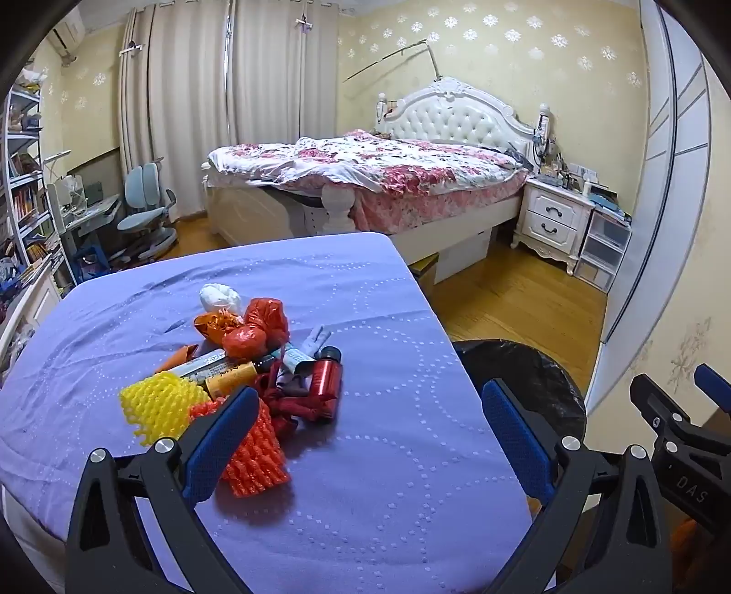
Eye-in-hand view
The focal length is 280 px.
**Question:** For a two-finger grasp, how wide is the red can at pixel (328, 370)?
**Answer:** Approximately 2.5 cm.

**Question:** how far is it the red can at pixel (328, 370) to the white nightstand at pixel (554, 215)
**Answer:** Approximately 199.8 cm.

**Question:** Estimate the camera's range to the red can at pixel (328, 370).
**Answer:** Approximately 23.1 cm.

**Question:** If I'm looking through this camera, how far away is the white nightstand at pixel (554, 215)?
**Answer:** Approximately 155.4 cm.

